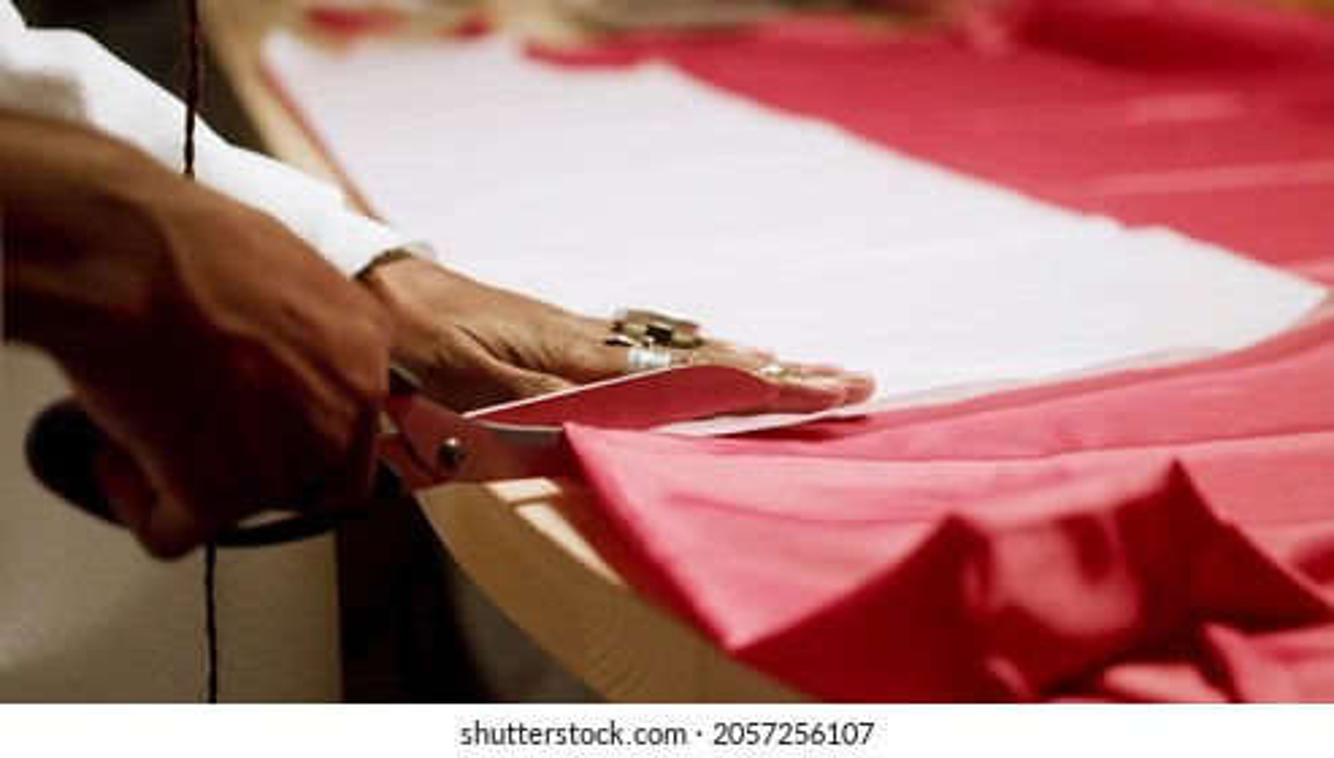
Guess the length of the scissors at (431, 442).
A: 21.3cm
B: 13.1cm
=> A
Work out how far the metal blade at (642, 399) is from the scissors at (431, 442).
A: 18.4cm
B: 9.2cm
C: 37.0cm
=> B
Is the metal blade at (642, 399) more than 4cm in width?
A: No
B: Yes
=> A
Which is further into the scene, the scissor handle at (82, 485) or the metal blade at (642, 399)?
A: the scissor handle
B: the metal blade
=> B
